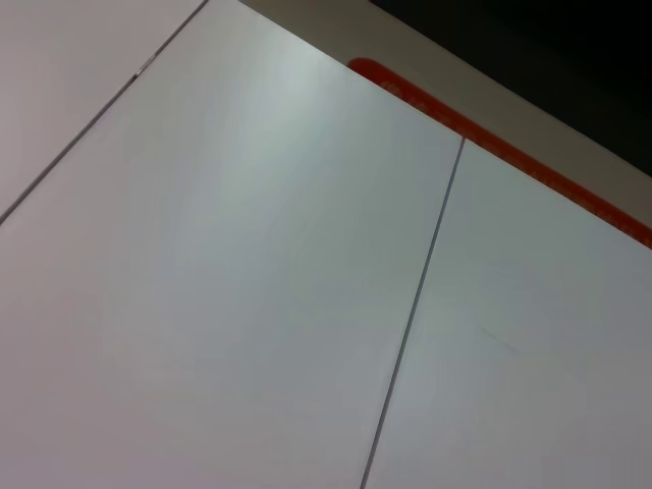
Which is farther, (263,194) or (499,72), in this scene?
(499,72)

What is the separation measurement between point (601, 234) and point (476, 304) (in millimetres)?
269

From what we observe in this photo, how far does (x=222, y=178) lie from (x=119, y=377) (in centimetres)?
24.1

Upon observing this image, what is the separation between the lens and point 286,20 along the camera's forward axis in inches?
71.01

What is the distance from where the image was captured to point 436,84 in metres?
1.933

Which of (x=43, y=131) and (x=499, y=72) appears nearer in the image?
(x=43, y=131)

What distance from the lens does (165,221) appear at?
0.618 metres

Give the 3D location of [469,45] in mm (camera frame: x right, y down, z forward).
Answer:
(473, -639, 1975)

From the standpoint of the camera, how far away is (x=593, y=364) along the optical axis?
74.7 centimetres

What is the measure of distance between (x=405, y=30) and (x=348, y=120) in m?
1.349

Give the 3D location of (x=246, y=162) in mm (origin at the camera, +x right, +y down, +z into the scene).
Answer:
(-82, -95, 693)

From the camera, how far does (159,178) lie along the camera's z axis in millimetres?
639

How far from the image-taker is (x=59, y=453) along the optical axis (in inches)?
19.07

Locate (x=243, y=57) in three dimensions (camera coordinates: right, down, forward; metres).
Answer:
(-0.093, -0.235, 0.772)

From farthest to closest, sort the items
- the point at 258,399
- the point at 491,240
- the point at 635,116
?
the point at 635,116 > the point at 491,240 > the point at 258,399

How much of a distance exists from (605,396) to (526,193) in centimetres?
28.1

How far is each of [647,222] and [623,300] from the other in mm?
1359

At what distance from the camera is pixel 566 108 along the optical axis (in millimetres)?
2030

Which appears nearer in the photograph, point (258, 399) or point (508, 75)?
point (258, 399)

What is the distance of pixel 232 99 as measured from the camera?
2.399 ft

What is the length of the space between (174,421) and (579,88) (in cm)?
183.9

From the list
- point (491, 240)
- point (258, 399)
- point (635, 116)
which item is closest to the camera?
point (258, 399)

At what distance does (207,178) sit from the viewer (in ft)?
2.173
